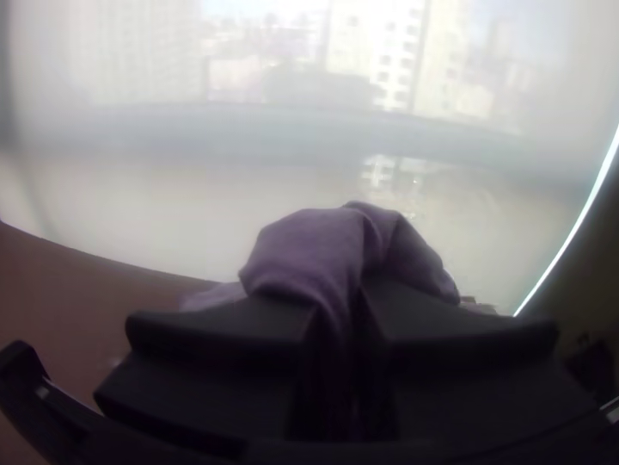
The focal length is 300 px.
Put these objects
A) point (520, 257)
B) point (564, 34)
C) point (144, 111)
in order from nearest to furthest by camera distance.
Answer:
1. point (564, 34)
2. point (144, 111)
3. point (520, 257)

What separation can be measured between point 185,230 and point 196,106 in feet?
0.812

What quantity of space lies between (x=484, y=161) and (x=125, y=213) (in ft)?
2.360

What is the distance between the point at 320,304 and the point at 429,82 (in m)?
0.411

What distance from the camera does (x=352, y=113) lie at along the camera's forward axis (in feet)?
1.343

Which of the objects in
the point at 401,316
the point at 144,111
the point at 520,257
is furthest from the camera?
the point at 520,257

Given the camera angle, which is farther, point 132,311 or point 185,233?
point 185,233

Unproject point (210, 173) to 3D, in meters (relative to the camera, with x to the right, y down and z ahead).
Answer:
(-0.179, -0.100, 0.499)

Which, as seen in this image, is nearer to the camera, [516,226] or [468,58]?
[468,58]

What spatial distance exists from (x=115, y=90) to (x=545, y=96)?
761 mm

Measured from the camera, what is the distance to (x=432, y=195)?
473 mm

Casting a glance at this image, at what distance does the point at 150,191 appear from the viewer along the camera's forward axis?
535mm

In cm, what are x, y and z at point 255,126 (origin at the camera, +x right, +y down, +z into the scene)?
(-8.8, -16.4, 44.0)

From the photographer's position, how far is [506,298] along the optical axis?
638 millimetres

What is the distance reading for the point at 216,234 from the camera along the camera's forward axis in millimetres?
558

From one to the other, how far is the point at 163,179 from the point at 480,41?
0.593 m

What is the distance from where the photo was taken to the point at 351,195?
1.612ft

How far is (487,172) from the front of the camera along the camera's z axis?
1.424ft

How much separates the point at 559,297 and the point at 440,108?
695 millimetres

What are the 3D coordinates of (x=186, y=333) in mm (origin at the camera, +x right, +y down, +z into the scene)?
(-19, 16, 40)

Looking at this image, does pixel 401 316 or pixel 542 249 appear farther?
pixel 542 249

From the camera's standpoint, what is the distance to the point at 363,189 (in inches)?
18.99

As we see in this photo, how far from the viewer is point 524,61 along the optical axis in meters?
0.306
